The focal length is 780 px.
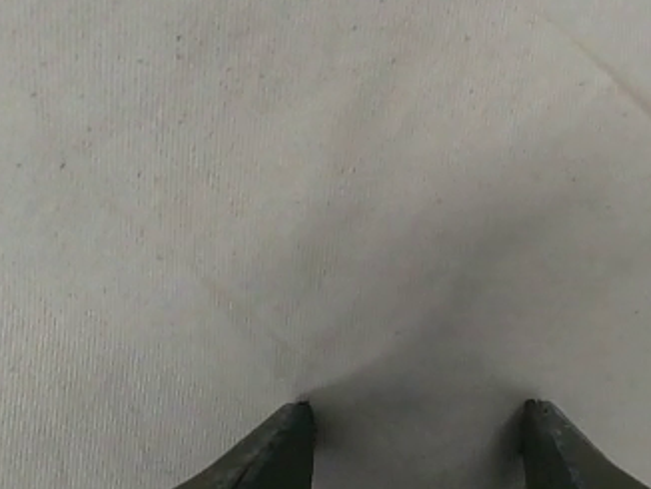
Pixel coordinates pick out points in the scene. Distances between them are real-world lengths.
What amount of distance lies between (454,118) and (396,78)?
0.044 ft

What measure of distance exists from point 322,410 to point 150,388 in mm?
33

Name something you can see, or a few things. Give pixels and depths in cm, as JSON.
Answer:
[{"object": "sheet", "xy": [414, 78], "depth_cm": 15.1}]

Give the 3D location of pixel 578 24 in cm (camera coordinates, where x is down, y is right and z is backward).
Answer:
(-4.3, 4.9, -14.9)

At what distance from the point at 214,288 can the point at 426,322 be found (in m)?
0.041

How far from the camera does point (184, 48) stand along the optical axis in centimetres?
15.5

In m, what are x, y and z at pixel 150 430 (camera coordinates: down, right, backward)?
(0.036, -0.033, -0.157)

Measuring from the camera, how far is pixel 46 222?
0.523ft

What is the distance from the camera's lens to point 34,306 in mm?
159

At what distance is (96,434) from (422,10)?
0.103 metres

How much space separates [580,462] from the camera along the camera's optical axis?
0.103m

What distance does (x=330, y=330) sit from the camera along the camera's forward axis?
15.3 cm

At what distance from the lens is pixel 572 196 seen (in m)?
0.148

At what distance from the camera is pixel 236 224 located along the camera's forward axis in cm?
15.5

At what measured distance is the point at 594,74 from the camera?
148 mm
